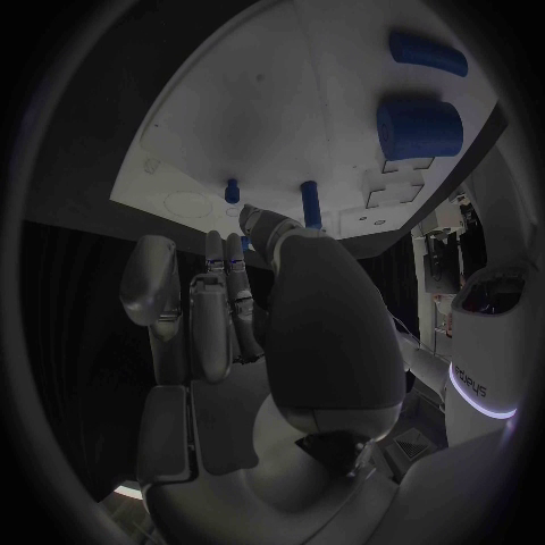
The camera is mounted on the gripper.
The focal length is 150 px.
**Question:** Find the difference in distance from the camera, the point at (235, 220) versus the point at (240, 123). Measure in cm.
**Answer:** ~15.5 centimetres

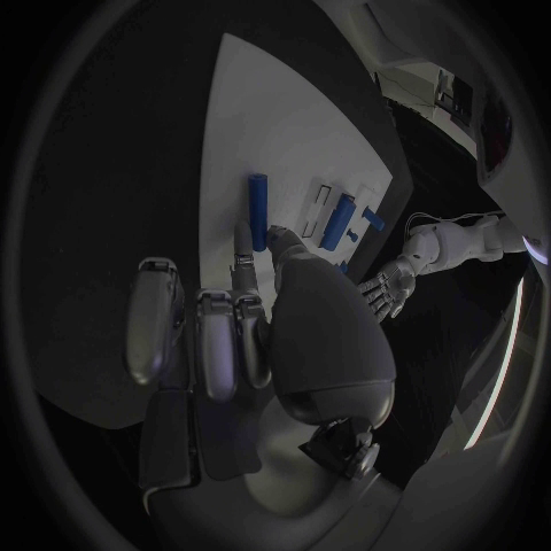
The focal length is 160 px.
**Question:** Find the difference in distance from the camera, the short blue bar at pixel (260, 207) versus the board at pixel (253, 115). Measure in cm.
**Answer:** ~3.5 centimetres

